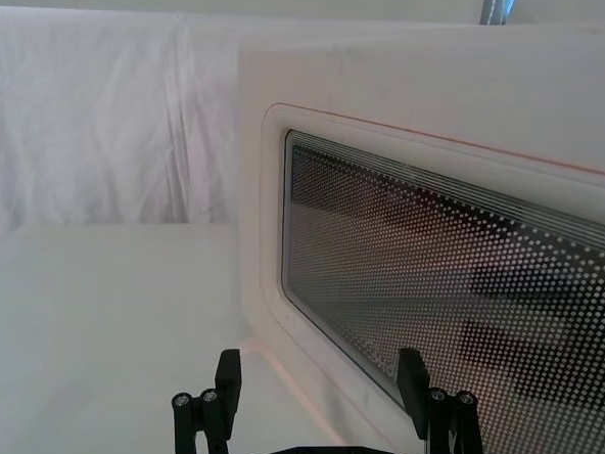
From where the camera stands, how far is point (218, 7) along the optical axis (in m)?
0.735

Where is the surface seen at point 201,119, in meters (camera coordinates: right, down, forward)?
(-0.158, -0.169, 0.632)

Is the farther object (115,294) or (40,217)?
(40,217)

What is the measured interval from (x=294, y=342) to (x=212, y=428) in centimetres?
14.7

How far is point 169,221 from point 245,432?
473 millimetres

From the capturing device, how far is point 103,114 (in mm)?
610

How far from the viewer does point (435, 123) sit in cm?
17.0

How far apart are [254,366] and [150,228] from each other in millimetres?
334

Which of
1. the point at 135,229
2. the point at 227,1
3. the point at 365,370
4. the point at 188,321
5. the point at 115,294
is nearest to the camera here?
the point at 365,370

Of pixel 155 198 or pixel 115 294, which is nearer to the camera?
pixel 115 294

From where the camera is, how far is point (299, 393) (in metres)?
0.309

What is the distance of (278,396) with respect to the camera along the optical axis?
1.028 feet

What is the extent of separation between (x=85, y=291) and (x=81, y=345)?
0.092 meters

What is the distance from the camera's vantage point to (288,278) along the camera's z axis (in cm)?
29.5

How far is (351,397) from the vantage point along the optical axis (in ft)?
0.806

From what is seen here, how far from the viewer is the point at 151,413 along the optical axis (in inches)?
11.61

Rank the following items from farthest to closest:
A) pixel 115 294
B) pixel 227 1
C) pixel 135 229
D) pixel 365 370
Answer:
pixel 227 1, pixel 135 229, pixel 115 294, pixel 365 370

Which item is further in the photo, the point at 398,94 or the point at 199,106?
the point at 199,106

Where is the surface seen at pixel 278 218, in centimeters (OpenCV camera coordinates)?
(-1.7, -0.6, 28.7)

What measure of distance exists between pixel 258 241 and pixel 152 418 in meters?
0.150

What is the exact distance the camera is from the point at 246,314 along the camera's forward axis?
363 mm

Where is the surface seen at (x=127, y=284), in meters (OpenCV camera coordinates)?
(-0.197, 0.065, 0.453)

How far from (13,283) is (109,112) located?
292mm
